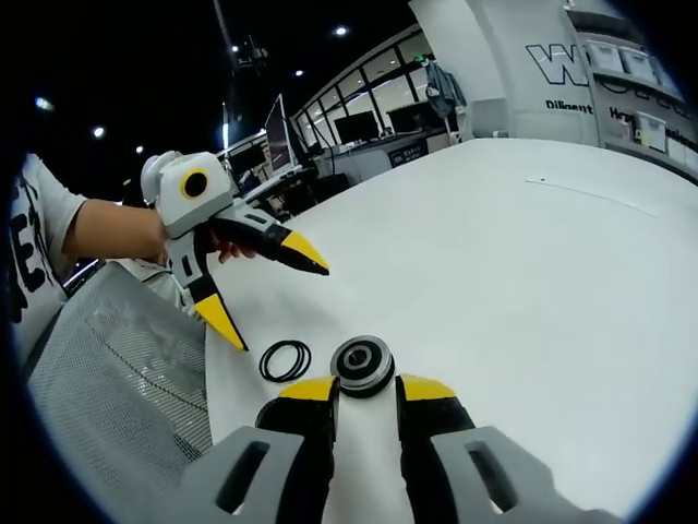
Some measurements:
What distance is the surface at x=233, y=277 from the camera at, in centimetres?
40.2 centimetres
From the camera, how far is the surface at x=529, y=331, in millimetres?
127 millimetres
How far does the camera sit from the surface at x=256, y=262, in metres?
0.420 metres
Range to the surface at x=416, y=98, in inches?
106.5 inches
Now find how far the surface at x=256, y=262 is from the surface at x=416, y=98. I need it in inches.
140.2 inches
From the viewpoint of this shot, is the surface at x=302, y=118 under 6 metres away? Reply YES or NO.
YES
